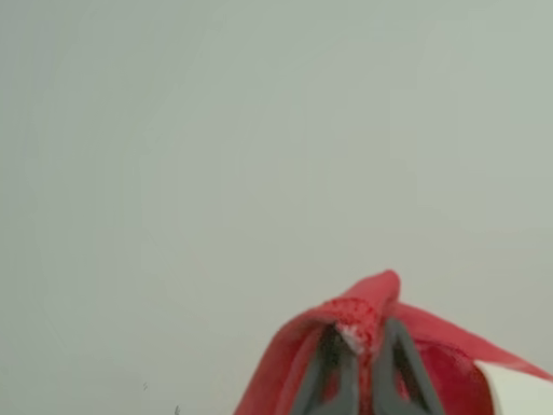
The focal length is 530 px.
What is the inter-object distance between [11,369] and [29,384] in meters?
0.014

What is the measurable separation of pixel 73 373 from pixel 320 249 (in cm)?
17.6

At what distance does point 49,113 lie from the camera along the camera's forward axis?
0.331 m

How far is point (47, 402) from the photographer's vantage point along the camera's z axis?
336 mm

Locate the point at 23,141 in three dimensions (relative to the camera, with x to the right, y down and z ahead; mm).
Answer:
(-142, -36, 322)

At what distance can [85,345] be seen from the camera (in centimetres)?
33.9

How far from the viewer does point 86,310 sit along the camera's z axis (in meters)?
0.337

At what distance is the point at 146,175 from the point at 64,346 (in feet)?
0.382

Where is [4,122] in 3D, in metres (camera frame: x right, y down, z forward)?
(-0.150, -0.047, 0.319)

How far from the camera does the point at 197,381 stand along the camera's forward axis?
358 mm

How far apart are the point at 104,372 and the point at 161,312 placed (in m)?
0.051

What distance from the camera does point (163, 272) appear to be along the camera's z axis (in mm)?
347

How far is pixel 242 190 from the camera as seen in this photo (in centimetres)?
36.3

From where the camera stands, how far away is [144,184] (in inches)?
13.37

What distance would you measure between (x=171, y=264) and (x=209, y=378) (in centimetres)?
8.3

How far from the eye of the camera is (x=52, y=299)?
0.332 meters

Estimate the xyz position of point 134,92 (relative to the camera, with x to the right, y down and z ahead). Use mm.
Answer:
(-89, -72, 356)

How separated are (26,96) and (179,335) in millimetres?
169
